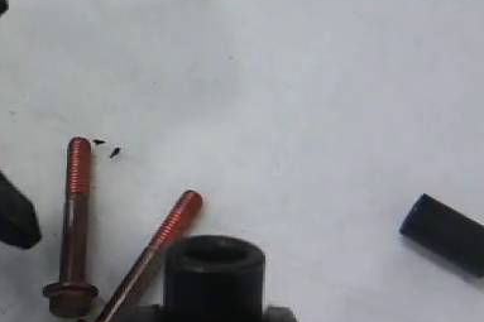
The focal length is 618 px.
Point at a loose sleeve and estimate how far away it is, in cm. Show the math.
Position in the image: (451, 235)
Opposite edges: (441, 257), (465, 216)
Apparent size = sqrt((465 - 441)**2 + (257 - 216)**2) = 48 px
Real size ~ 1.8 cm
Distance from the camera = focal length * real size / apparent size = 618 * 1.8 / 48 = 23.2 cm
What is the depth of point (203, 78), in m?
0.27
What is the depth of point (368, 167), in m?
0.26
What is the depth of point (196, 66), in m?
0.27
